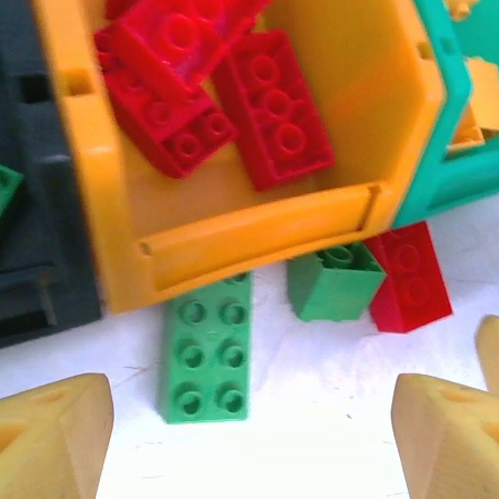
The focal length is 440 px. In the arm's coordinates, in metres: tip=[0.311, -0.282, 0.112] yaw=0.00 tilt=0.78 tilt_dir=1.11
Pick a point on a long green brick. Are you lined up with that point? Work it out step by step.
Long green brick: at (202, 349)
Spot straight below the gripper: (171, 373)
Error right in the image ≈ 0.010 m
Error up in the image ≈ 0.009 m
Image right, in the arm's axes = (cos(yaw), sin(yaw)) = (cos(0.00), sin(0.00)) = (1.000, 0.000)
Image up, in the arm's axes = (-sin(yaw), cos(yaw)) = (0.000, 1.000)
Move = error right * image right + error up * image up = 0.010 * (1.000, 0.000) + 0.009 * (0.000, 1.000) = (0.010, 0.009) m
New position = tip + move = (0.311, -0.282) + (0.010, 0.009) = (0.321, -0.273) m
Distance to move = sqrt(0.010^2 + 0.009^2) = 0.013 m
Lined up (within 0.02 m)? 0.013 < 0.02, so yes
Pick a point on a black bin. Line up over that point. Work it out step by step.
Black bin: at (1, 292)
Spot straight below the gripper: (171, 373)
Error right in the image ≈ -0.054 m
Error up in the image ≈ 0.025 m
Image right, in the arm's axes = (cos(yaw), sin(yaw)) = (cos(0.00), sin(0.00)) = (1.000, 0.000)
Image up, in the arm's axes = (-sin(yaw), cos(yaw)) = (0.000, 1.000)
Move = error right * image right + error up * image up = -0.054 * (1.000, 0.000) + 0.025 * (0.000, 1.000) = (-0.054, 0.025) m
New position = tip + move = (0.311, -0.282) + (-0.054, 0.025) = (0.257, -0.257) m
Distance to move = sqrt((-0.054)^2 + 0.025^2) = 0.060 m
Lined up to begin with (within 0.02 m)? 0.060 >= 0.02, so no
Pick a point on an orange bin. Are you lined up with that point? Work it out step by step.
Orange bin: at (235, 227)
Spot straight below the gripper: (171, 373)
Error right in the image ≈ 0.013 m
Error up in the image ≈ 0.049 m
Image right, in the arm's axes = (cos(yaw), sin(yaw)) = (cos(0.00), sin(0.00)) = (1.000, 0.000)
Image up, in the arm's axes = (-sin(yaw), cos(yaw)) = (0.000, 1.000)
Move = error right * image right + error up * image up = 0.013 * (1.000, 0.000) + 0.049 * (0.000, 1.000) = (0.013, 0.049) m
New position = tip + move = (0.311, -0.282) + (0.013, 0.049) = (0.324, -0.233) m
Distance to move = sqrt(0.013^2 + 0.049^2) = 0.051 m
Lined up (within 0.02 m)? 0.051 >= 0.02, so no
